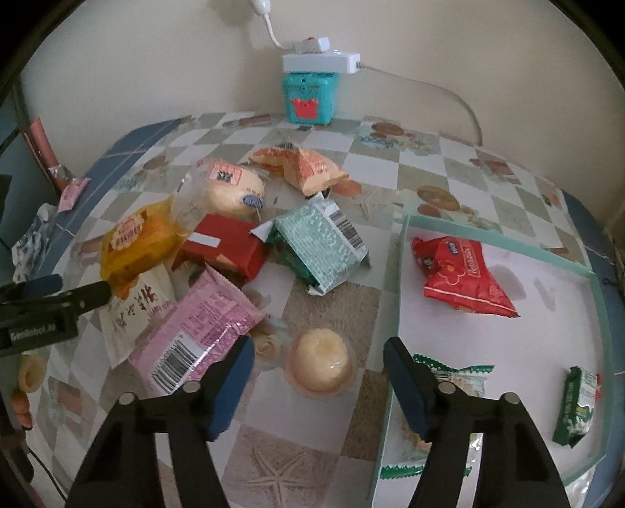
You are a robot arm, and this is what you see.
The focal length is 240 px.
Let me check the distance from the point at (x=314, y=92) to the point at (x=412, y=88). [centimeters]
Best guess: 17 centimeters.
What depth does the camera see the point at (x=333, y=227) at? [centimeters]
It's about 17 centimeters away.
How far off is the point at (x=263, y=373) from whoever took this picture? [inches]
About 6 inches.
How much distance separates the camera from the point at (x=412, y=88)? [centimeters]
Somewhere near 28 centimeters.
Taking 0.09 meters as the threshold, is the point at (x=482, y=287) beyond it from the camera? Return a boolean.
true
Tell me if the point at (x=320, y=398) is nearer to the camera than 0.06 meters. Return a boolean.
false
